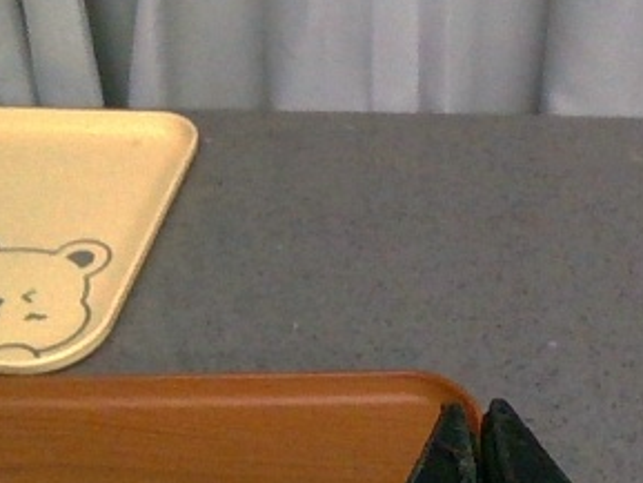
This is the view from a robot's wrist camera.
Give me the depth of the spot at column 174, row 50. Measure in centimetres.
60.2 centimetres
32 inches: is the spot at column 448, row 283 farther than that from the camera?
no
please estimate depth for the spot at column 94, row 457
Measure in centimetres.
38.1 centimetres
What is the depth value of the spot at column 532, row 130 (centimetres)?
58.1 centimetres
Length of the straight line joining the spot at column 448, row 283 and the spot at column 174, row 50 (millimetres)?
264 millimetres
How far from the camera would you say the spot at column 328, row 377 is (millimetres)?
394 millimetres
